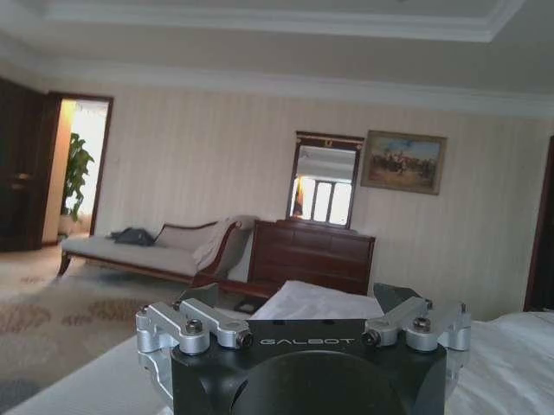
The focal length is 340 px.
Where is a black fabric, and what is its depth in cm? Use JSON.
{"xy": [133, 235], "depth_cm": 363.7}
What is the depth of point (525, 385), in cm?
90.0
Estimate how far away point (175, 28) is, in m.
2.966
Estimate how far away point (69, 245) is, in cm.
331.5
